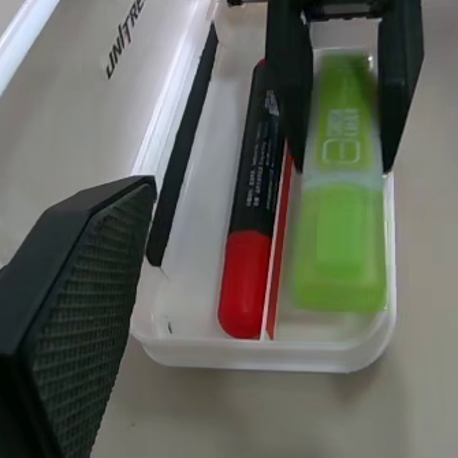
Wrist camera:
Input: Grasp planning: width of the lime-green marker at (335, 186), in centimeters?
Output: 2.5 centimeters
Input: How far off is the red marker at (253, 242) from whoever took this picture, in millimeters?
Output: 183 millimeters
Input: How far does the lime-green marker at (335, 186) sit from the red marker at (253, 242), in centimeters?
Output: 3.7 centimeters
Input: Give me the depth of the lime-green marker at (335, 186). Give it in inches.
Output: 6.6 inches
